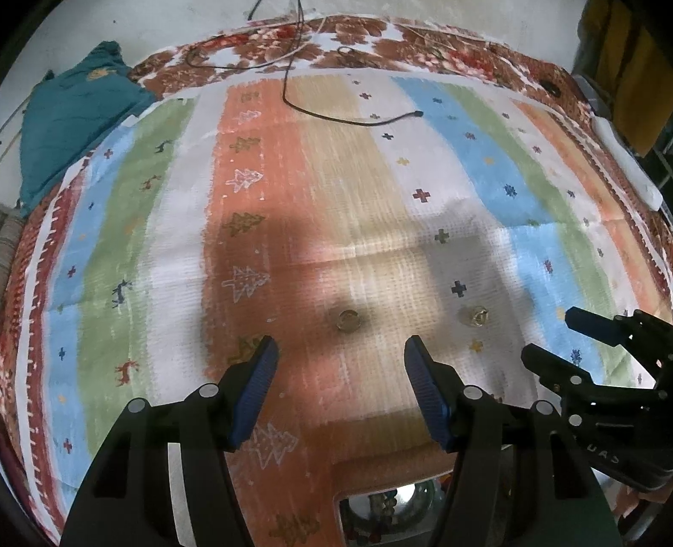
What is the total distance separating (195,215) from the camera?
0.248 meters

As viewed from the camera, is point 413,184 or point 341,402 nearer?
point 341,402

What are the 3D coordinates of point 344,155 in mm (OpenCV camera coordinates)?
(9, -143, 296)

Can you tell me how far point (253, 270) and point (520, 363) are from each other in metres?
0.267

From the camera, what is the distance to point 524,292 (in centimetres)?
22.8

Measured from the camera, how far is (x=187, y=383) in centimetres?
17.8

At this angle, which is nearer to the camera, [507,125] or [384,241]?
[384,241]

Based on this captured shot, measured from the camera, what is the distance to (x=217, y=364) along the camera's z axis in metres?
0.187

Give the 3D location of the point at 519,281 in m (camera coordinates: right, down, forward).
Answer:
(0.197, 0.008, 0.233)

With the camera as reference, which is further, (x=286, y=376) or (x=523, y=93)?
(x=523, y=93)

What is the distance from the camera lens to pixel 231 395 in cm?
7.6

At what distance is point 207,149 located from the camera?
296 mm

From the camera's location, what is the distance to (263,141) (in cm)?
30.3

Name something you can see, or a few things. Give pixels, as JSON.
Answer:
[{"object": "round gold ring", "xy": [348, 320]}, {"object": "black cable", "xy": [344, 121]}, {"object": "teal cushion", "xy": [76, 120]}, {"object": "white power strip", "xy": [630, 166]}]

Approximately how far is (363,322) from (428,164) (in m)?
0.217

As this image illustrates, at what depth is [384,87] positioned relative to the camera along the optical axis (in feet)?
1.273

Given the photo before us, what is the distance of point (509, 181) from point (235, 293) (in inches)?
14.74

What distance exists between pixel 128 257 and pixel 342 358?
24.9 cm
